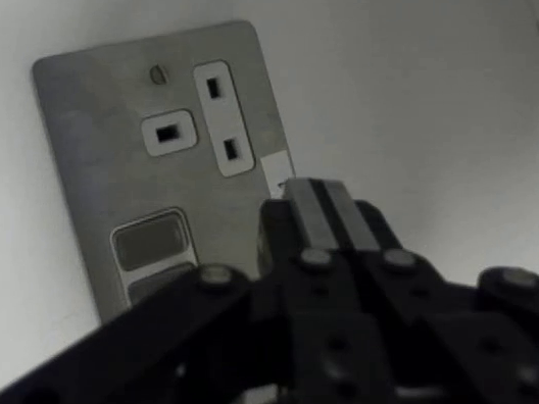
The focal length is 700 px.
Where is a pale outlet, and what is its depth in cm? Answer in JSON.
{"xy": [223, 118], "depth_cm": 24.4}
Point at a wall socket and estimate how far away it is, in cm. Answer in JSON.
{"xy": [169, 172], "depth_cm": 23.2}
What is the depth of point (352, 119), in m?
0.27
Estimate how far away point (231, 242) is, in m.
0.24
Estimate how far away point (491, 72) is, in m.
0.31
